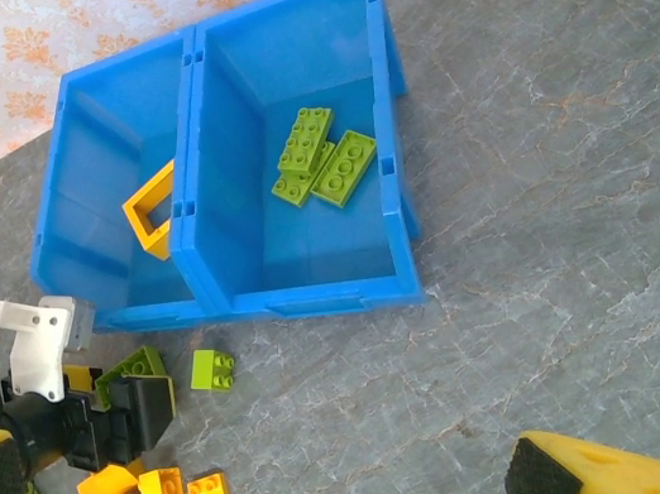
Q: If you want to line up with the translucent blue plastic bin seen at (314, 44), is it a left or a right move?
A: right
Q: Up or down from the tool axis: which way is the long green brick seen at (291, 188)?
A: down
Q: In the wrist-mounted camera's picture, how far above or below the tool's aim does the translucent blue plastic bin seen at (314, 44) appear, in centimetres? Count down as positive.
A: -6
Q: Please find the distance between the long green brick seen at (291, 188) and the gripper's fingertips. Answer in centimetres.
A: 36
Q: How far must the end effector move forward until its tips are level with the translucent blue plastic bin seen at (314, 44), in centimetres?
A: 39
